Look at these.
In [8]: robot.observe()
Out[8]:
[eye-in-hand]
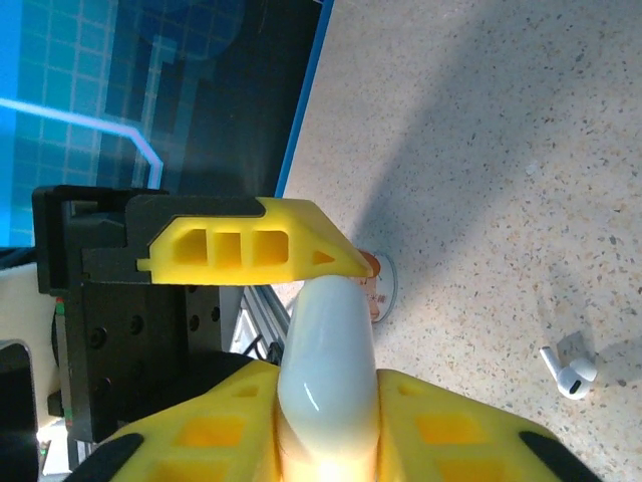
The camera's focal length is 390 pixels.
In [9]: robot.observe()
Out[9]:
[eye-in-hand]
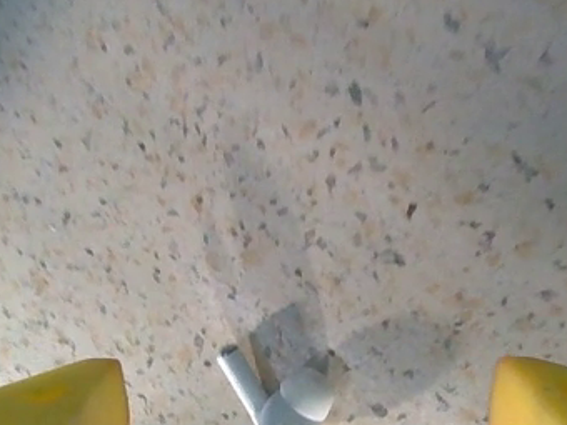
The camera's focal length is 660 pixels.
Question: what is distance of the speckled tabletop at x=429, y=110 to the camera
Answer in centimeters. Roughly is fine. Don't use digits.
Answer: fourteen centimetres

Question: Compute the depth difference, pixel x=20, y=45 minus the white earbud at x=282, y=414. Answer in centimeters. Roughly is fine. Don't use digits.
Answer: four centimetres

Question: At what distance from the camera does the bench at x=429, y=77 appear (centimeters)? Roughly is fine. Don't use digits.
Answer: fourteen centimetres

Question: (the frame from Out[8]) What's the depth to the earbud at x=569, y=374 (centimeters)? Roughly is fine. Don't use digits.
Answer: twenty-one centimetres

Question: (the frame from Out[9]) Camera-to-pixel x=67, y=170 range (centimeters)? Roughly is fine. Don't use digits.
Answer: nineteen centimetres

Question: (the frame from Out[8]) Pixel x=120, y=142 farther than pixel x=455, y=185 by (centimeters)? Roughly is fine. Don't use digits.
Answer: thirty-one centimetres

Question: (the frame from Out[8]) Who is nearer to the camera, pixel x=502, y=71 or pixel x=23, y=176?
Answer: pixel x=502, y=71

